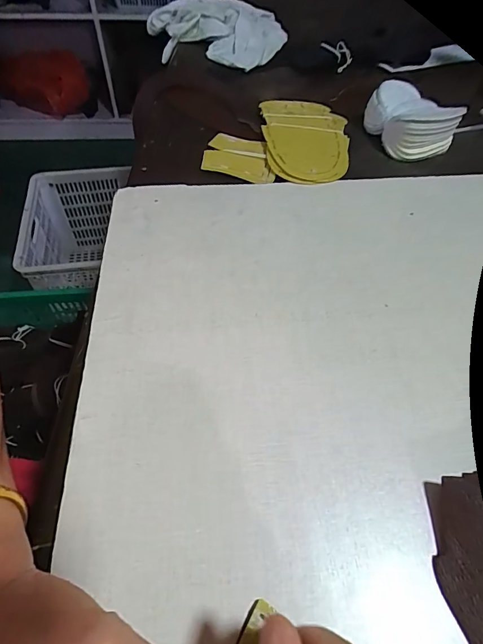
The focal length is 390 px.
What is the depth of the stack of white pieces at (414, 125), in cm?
48.3
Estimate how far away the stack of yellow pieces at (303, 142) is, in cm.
47.1
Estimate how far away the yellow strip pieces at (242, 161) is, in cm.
44.5
